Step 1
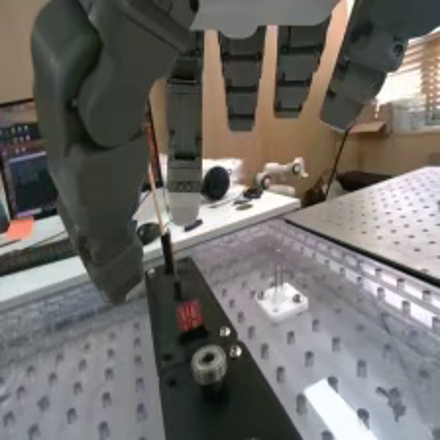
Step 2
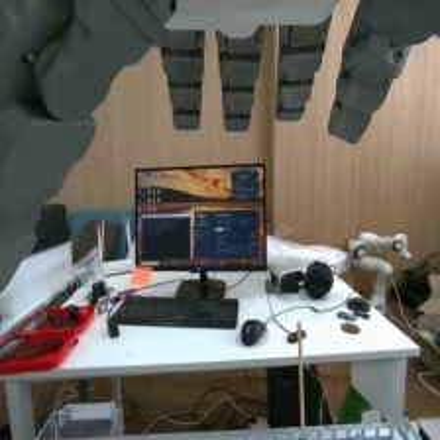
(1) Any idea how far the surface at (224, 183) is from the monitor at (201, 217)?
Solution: Somewhere around 135 millimetres.
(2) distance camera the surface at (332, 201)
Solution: Approximately 2509 millimetres.
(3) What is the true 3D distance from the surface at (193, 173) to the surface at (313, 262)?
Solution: roughly 546 millimetres
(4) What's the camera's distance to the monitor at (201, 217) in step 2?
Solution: Estimated at 1060 millimetres.
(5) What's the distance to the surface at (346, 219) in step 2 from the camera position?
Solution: It's roughly 2535 millimetres from the lens.
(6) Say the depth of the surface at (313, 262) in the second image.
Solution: Looks like 1076 millimetres.
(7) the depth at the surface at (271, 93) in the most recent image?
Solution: 2644 millimetres from the camera.
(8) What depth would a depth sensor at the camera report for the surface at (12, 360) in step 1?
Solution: It's about 267 millimetres away.
